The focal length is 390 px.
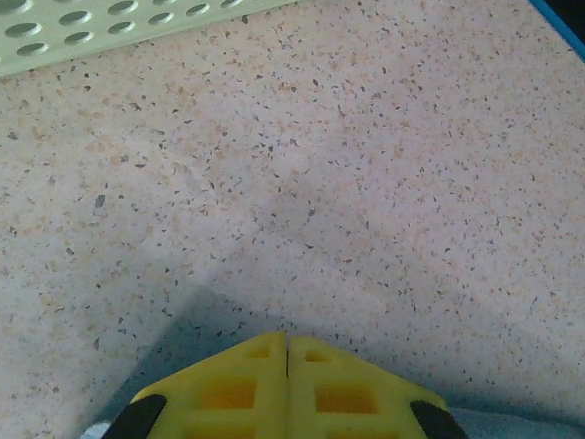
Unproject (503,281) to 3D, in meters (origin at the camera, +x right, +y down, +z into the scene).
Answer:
(0.134, 0.039, 0.250)

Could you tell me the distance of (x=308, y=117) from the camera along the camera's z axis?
193 mm

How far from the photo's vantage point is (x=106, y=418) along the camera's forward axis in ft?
0.51

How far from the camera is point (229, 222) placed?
17.6 centimetres

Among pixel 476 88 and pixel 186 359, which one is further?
pixel 476 88

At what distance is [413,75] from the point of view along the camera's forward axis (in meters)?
0.22

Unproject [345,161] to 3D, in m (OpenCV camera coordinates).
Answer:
(0.027, -0.030, 0.202)

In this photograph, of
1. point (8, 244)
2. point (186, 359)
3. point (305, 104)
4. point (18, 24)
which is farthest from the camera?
point (305, 104)

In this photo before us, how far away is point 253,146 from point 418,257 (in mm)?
113

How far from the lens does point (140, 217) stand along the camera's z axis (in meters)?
0.16

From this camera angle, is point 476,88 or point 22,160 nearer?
point 22,160

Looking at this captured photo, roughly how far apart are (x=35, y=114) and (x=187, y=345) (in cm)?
11.1

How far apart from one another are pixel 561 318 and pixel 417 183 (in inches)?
6.16

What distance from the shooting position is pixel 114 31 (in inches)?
5.39

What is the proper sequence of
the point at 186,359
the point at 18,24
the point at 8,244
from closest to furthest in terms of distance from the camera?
the point at 18,24 < the point at 8,244 < the point at 186,359

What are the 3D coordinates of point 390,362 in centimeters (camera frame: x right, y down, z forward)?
(5.3, 7.8, 21.3)

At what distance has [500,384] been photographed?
0.25 m

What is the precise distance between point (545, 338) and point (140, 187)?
0.902ft

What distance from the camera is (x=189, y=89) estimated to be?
168 mm

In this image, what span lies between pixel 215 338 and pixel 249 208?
0.197ft

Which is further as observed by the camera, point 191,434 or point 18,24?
point 18,24

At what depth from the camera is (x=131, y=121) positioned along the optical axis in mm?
158

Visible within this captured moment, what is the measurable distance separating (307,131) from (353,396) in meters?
0.14
